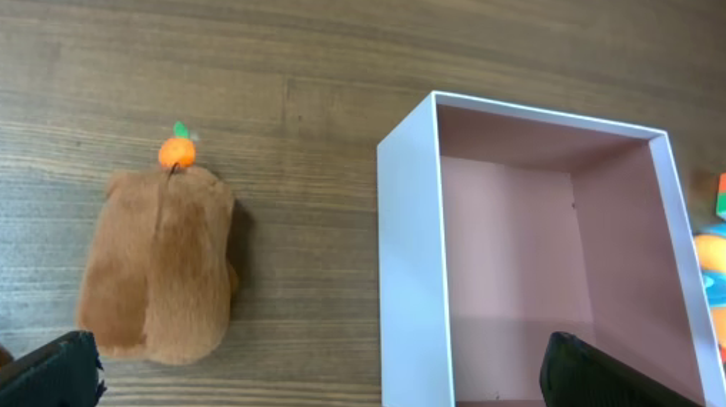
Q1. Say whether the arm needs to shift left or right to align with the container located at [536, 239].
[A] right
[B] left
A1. A

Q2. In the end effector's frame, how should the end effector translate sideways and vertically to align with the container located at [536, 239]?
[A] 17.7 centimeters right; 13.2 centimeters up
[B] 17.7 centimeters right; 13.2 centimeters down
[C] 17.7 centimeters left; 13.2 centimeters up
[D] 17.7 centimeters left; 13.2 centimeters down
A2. B

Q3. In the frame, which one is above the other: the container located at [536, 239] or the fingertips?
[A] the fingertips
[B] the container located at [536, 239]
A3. B

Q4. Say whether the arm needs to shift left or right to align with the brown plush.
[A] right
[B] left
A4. B

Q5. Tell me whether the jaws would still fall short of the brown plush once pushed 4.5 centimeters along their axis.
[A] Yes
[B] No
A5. A

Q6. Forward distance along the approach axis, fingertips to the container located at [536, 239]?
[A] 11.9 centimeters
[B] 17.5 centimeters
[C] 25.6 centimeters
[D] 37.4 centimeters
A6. C

